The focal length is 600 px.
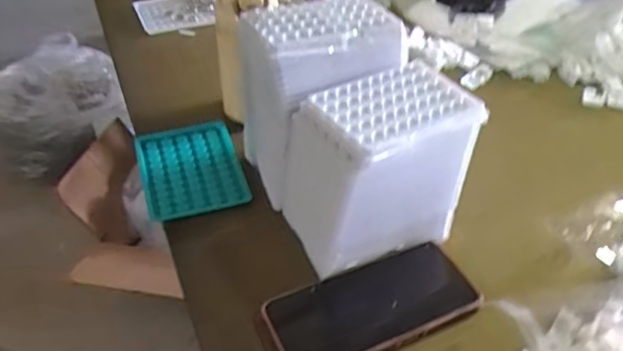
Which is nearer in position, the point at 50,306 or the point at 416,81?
the point at 416,81

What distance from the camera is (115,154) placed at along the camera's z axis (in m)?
1.336

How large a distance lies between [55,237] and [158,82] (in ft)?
2.239

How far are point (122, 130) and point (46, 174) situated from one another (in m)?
0.347

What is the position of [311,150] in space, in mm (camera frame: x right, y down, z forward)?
(0, -20, 482)

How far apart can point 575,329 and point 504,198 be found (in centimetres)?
33.4

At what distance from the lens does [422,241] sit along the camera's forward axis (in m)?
0.521

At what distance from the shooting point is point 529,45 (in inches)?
32.78

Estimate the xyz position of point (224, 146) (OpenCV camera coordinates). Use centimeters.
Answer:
(-8.9, -3.0, 61.8)

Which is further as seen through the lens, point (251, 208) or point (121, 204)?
point (121, 204)

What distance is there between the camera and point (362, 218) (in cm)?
47.1

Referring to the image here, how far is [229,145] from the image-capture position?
61.8 cm

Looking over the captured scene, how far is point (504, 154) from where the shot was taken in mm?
742

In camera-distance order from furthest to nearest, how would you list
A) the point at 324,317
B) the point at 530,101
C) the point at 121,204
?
the point at 121,204, the point at 530,101, the point at 324,317

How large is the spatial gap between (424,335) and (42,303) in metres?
1.232

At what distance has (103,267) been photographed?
1189mm

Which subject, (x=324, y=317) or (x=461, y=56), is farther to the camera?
(x=461, y=56)

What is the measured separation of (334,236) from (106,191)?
97.3cm

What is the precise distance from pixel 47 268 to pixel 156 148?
3.197ft

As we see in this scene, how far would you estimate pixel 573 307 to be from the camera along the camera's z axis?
18.75 inches

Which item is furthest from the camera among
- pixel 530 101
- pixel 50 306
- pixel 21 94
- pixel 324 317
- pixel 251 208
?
pixel 21 94

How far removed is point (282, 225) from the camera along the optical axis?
0.553 metres

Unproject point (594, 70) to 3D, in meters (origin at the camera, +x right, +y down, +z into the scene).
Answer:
(0.357, -0.133, 0.735)
